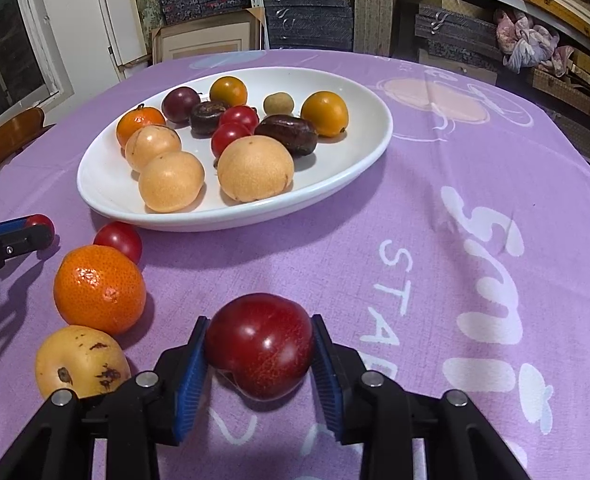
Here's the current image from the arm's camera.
Operator: The spot at pixel x=304, y=387 vs the spot at pixel x=273, y=384, which is nearer the lens?
Robot: The spot at pixel x=273, y=384 is nearer the lens.
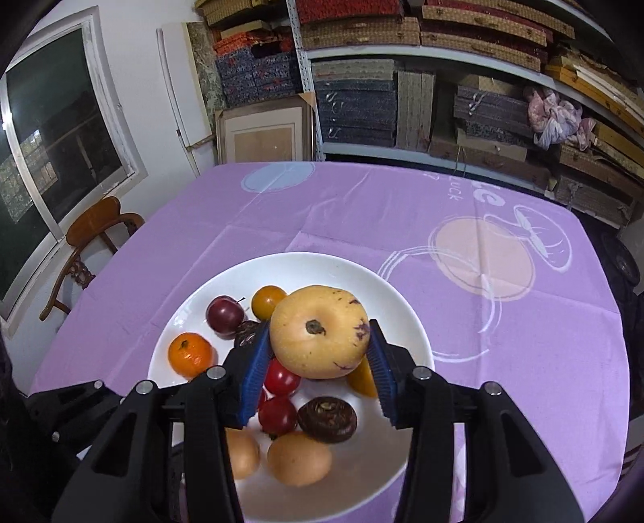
Operator: The spot at pixel x=149, y=197 vs the spot at pixel x=373, y=85, which is nearer the lens?
Robot: The spot at pixel x=373, y=85 is nearer the lens.
